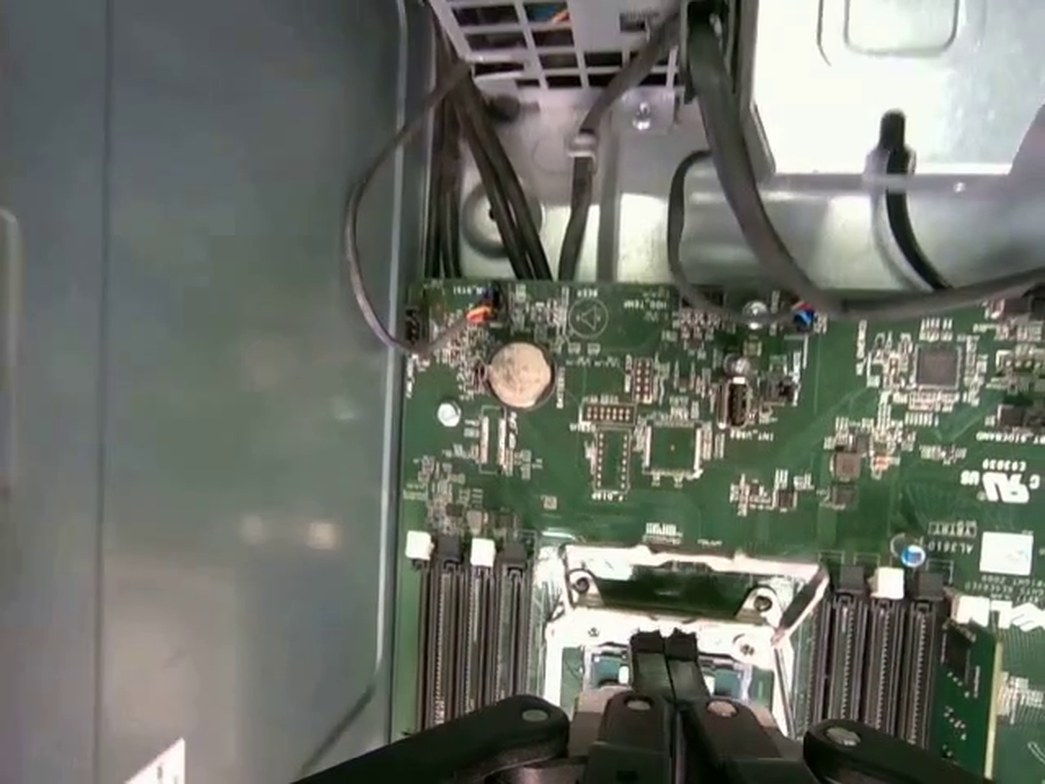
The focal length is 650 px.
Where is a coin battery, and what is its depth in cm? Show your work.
Location: (520, 373)
Edges: (496, 349), (544, 398)
Apparent size = sqrt((544 - 496)^2 + (398 - 349)^2) = 69 px
Physical size ≈ 2.1 cm
Distance = focal length * physical size / apparent size = 650 * 2.1 / 69 = 19.8 cm
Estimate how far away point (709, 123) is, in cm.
12.7
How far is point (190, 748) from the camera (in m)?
0.121
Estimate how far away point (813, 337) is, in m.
0.191
